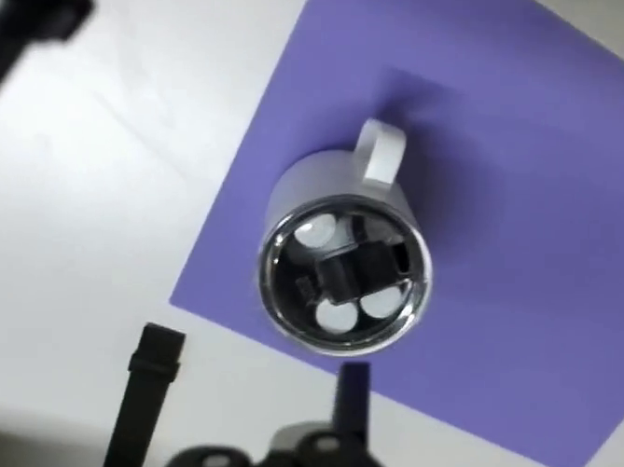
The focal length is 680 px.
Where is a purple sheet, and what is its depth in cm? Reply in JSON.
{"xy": [566, 245], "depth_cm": 44.2}
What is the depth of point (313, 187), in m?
0.33
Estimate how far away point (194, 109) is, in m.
0.39
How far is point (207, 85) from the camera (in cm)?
38.0
